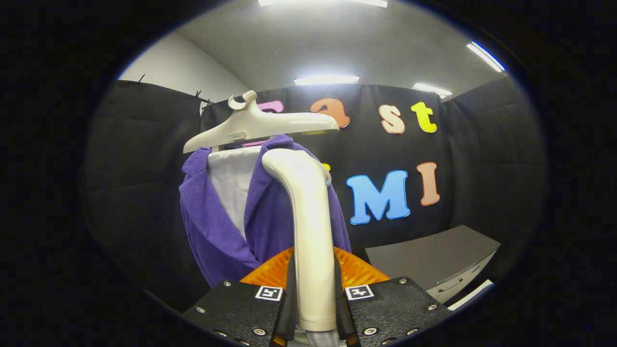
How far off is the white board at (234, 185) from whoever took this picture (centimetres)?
roughly 27.5 cm
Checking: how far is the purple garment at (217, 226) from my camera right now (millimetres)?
roughly 237 mm
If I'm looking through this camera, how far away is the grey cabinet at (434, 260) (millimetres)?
roughly 324 mm
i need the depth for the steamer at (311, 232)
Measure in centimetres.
roughly 11.3 cm
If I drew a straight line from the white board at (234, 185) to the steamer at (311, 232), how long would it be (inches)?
roughly 8.8 in
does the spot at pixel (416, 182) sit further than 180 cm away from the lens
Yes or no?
no
